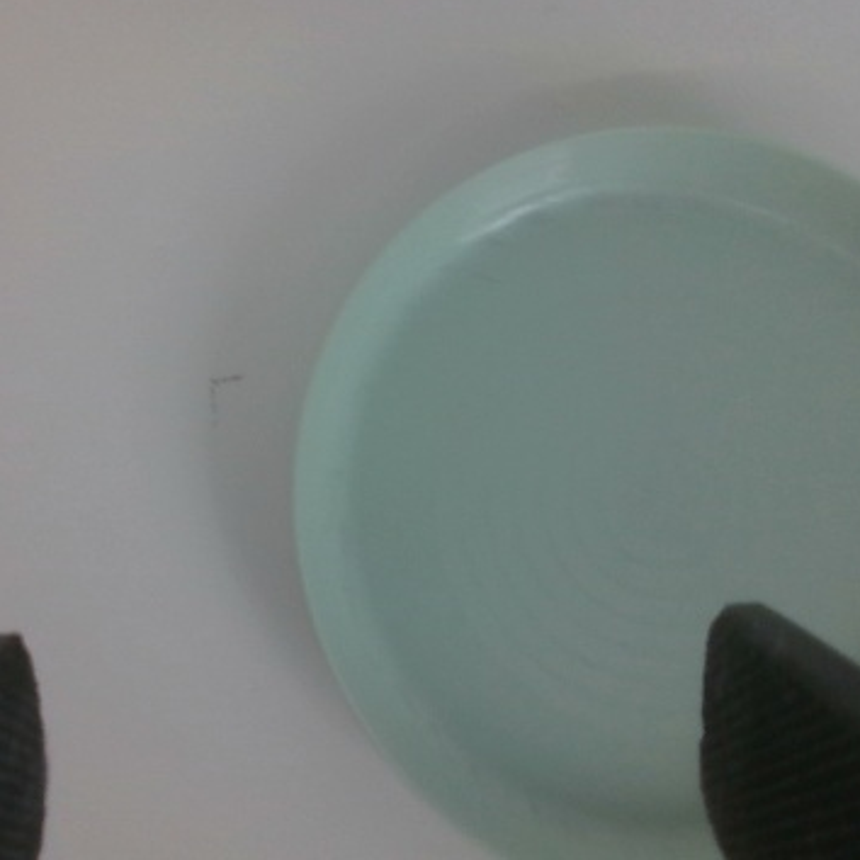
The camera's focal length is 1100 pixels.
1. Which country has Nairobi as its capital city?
Kenya
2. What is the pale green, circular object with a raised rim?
A plate
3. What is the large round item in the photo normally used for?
Serving or holding food
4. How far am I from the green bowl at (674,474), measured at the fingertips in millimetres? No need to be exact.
Approx. 195 mm.
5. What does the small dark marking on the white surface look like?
It looks like a thin corner made of two short lines meeting at an angle.
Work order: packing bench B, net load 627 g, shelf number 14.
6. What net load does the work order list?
The work order lists a net load of 627 g.
